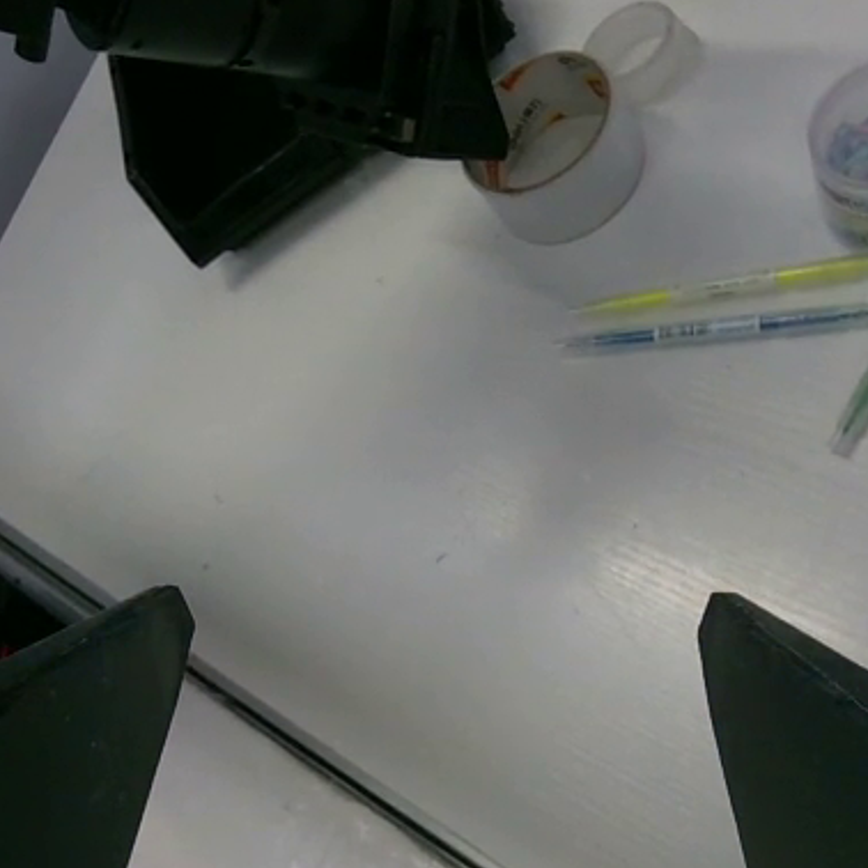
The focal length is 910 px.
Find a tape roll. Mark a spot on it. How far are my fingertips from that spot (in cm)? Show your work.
Where the fingertips would meet: at (439, 610), depth: about 14.9 cm
Tape roll: at (570, 173), depth: about 42.6 cm
Forward = object depth - fingertip depth = 42.6 - 14.9 = 27.7 cm
Right of the fingertips: about 5.1 cm
Down from the fingertips: about -17.1 cm
Straight-line distance = sqrt(forward^2 + right^2 + down^2) = sqrt(27.7^2 + 5.1^2 + (-17.1)^2) = 33.0 cm
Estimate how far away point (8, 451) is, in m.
0.662
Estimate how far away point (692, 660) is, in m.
0.370
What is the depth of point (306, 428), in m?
0.517
